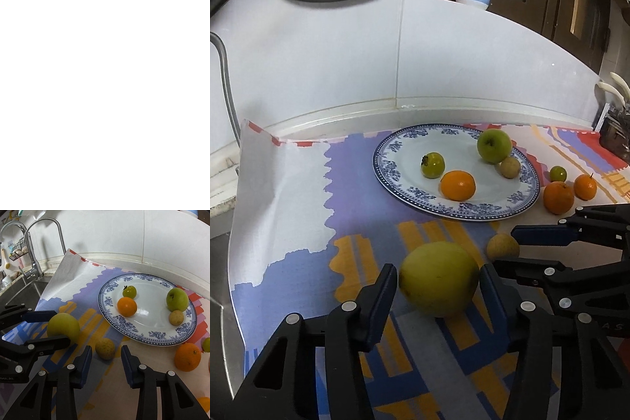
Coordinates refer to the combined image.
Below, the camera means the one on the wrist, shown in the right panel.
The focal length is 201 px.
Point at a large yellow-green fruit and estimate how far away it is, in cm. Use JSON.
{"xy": [439, 279], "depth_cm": 10.2}
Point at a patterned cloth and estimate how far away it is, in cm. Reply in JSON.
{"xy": [303, 204], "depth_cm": 18.2}
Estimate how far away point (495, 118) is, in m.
0.357
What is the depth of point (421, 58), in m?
0.235
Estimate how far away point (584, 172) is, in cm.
31.6
